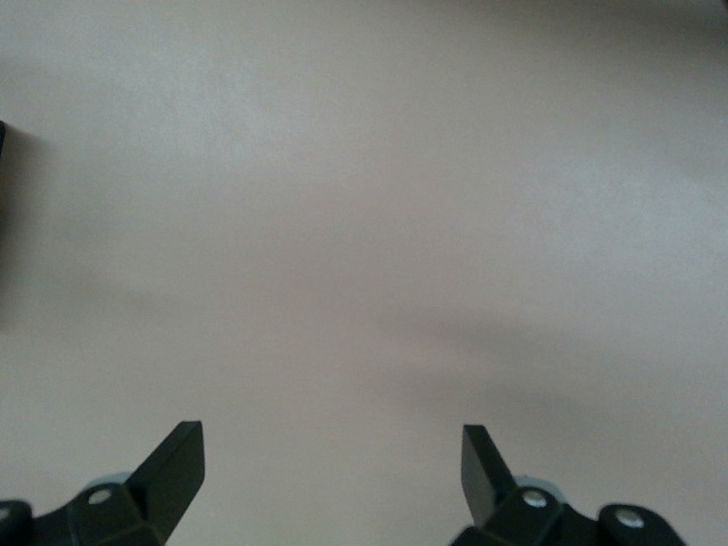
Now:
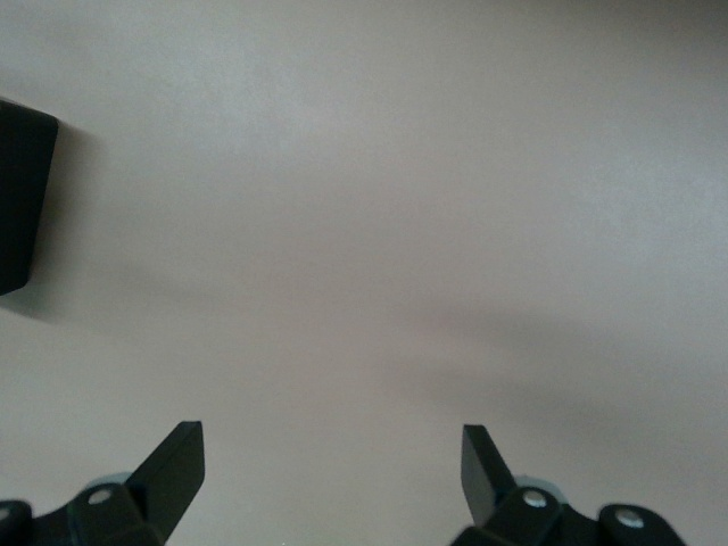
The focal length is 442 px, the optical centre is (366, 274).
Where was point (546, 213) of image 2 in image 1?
[491, 213]
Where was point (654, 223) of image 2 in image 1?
[590, 222]
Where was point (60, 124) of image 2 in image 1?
[8, 128]
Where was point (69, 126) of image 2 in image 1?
[16, 130]
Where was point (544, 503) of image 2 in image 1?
on the gripper
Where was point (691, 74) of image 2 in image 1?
[616, 85]
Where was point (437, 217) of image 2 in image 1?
[389, 219]
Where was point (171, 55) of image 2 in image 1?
[123, 60]
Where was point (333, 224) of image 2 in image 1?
[288, 227]
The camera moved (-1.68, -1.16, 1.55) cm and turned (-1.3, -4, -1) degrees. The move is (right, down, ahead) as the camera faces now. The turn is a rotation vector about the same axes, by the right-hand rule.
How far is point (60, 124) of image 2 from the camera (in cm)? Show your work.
Same point in image 1: (8, 128)
Lens distortion: small
Corrected for the turn = (8, 128) rotated by (1.3, 4, 1) degrees = (56, 119)
Shift in y = 119 - 124 = -5 px, too small to triangulate
Depth by eye ~ 52.1 cm
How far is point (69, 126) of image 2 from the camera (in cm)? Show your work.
Same point in image 1: (16, 130)
Lens distortion: small
Corrected for the turn = (16, 130) rotated by (1.3, 4, 1) degrees = (64, 121)
Shift in x = 64 - 69 = -5 px, too small to triangulate
Depth by eye ~ 52.1 cm
